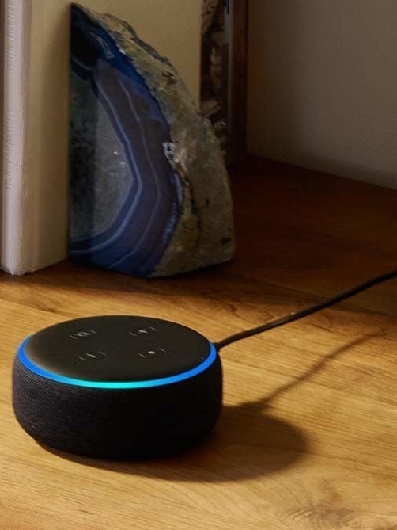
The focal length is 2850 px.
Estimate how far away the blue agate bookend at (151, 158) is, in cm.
158.8
